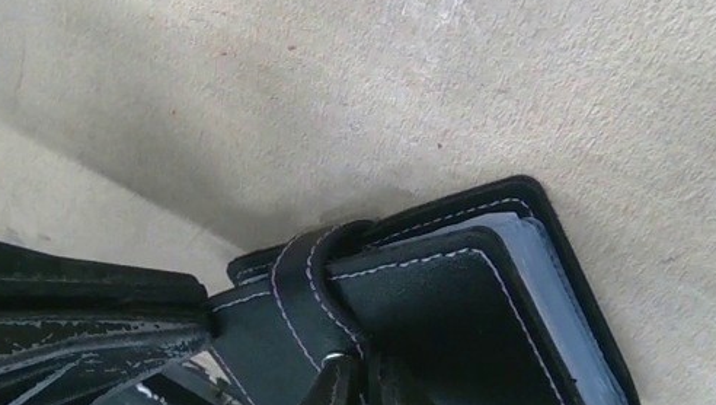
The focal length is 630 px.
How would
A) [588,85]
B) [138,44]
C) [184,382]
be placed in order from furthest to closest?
[184,382]
[138,44]
[588,85]

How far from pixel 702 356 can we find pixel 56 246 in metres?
0.22

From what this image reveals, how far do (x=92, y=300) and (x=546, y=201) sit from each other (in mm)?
107

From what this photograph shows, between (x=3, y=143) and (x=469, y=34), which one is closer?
(x=469, y=34)

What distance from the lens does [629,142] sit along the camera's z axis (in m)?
0.12

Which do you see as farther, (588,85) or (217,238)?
(217,238)

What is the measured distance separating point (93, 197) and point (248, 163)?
0.234 feet

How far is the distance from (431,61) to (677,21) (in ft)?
0.15

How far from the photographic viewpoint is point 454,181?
0.472ft

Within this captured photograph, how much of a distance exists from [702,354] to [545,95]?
0.230ft

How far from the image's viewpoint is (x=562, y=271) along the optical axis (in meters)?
0.13

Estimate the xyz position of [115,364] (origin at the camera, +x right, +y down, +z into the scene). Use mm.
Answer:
(-60, 40, 156)

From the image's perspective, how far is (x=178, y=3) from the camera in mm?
154

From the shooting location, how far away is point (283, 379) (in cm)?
17.4

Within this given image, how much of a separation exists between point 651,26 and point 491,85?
0.03m

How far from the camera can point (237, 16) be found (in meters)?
0.15

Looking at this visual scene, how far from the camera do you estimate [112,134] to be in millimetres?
190

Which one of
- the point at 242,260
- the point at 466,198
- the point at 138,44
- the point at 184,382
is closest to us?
the point at 466,198

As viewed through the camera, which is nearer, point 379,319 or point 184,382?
point 379,319

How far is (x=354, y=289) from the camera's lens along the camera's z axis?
0.467 feet

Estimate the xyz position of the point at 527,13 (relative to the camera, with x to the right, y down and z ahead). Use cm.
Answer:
(3.1, -3.5, 11.8)

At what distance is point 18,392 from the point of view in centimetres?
14.0

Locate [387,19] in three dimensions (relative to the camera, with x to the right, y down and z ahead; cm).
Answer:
(0.6, -3.7, 13.1)
